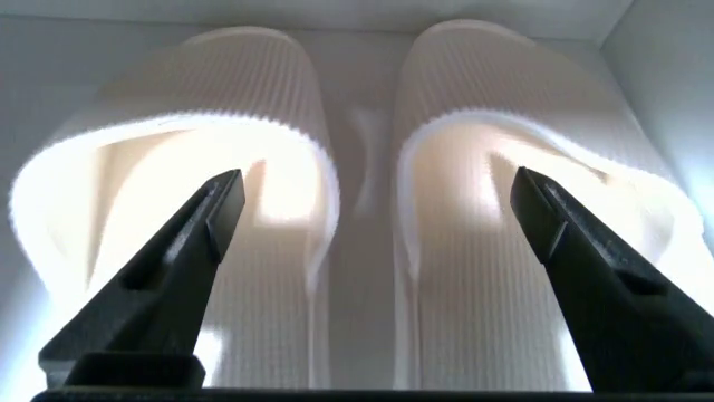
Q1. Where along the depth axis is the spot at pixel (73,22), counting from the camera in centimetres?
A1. 21.1 centimeters

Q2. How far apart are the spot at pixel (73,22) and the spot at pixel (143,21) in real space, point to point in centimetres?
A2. 4.0 centimeters

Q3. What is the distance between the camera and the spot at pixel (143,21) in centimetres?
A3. 21.3 centimeters

